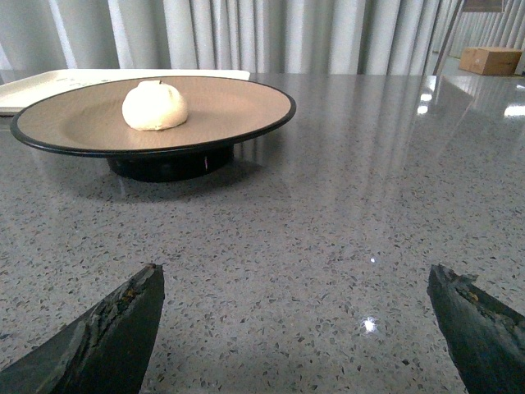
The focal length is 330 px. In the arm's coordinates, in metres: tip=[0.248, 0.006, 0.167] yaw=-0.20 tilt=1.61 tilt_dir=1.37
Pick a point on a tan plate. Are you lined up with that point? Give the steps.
Tan plate: pixel (79, 122)
Spot straight below the gripper: (287, 369)
Error right in the picture ≈ -0.166 m
Error up in the picture ≈ 0.201 m
Picture right, in the arm's axes = (cos(yaw), sin(yaw)) = (cos(-0.20), sin(-0.20)) = (0.980, -0.199)
Picture up, in the arm's axes = (-sin(yaw), cos(yaw)) = (0.199, 0.980)
Move = error right * picture right + error up * picture up = -0.166 * (0.980, -0.199) + 0.201 * (0.199, 0.980) = (-0.123, 0.230) m
Target = tip + move = (0.248, 0.006) + (-0.123, 0.230) = (0.125, 0.236) m
Length of the move = sqrt((-0.123)^2 + 0.230^2) = 0.261 m
Lined up (within 0.02 m)? 0.261 >= 0.02, so no
